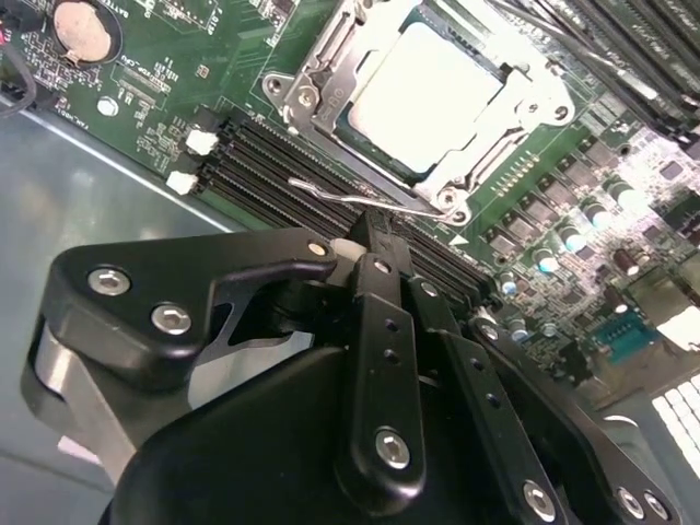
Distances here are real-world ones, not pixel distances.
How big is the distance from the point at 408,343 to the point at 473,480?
1.09 inches

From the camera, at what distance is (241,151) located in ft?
0.58

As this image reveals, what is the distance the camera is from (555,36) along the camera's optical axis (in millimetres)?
148

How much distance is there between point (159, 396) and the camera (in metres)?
0.07

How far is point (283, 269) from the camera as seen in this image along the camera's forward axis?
0.10 metres

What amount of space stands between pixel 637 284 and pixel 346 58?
6.59 inches

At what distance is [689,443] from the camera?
17.5 cm

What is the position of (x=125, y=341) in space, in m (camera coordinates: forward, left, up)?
(0.064, 0.033, -0.012)

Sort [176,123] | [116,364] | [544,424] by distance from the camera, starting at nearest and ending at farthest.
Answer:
[116,364]
[544,424]
[176,123]

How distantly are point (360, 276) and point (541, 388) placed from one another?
5.1 centimetres

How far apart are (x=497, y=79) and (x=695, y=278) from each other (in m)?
0.13

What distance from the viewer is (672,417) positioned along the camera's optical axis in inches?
7.29

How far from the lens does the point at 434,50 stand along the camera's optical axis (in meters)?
0.15

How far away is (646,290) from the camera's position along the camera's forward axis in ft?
0.65

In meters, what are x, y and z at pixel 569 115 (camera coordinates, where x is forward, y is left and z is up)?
(0.162, -0.083, 0.055)

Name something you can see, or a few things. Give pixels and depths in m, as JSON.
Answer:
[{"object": "thin locking lever", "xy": [350, 199], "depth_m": 0.188}, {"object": "cpu cover", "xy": [327, 88], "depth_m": 0.158}]

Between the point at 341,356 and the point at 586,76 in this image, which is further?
the point at 586,76

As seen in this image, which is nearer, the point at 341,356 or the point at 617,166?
the point at 341,356
